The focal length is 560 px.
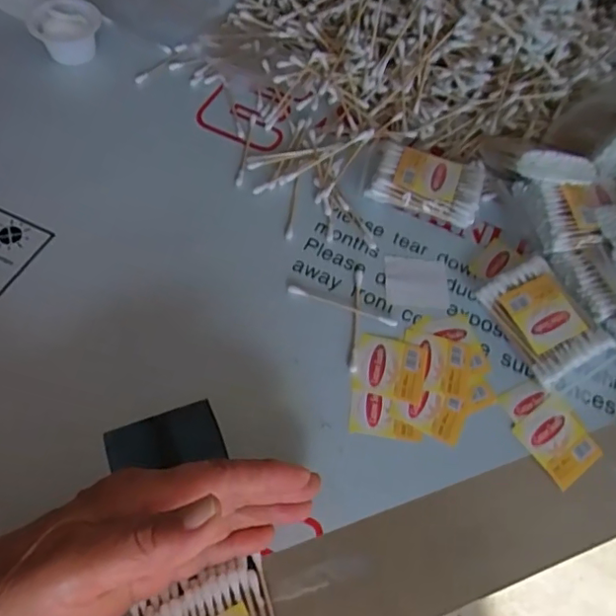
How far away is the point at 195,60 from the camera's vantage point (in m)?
0.46

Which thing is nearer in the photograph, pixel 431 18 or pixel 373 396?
pixel 373 396

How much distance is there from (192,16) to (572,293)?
0.38 m

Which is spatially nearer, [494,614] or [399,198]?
[399,198]

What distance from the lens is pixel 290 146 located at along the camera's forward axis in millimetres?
420

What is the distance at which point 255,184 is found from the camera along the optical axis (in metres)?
0.40

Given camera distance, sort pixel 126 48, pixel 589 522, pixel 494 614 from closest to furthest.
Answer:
pixel 589 522 → pixel 126 48 → pixel 494 614

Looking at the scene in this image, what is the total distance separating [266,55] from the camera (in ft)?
1.53

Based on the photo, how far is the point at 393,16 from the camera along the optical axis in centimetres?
45.7

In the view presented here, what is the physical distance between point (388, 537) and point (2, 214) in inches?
12.32

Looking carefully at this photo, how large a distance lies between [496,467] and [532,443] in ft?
0.09

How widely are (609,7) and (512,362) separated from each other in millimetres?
377

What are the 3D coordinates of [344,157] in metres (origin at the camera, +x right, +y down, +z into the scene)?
(0.027, -0.111, 0.412)

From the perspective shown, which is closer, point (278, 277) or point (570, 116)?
point (278, 277)

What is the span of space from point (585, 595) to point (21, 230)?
0.81 metres

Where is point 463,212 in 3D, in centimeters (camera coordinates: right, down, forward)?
(10.7, -6.5, 38.4)

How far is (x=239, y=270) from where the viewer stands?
1.225 feet

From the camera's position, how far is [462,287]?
1.255ft

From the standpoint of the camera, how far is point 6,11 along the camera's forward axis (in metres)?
0.45

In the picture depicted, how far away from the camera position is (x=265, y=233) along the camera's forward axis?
1.271ft

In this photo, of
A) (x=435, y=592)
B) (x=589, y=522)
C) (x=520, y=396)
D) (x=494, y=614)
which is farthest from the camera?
(x=494, y=614)

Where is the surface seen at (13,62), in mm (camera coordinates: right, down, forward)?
(-233, -194, 443)

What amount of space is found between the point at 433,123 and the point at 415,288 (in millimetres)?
143
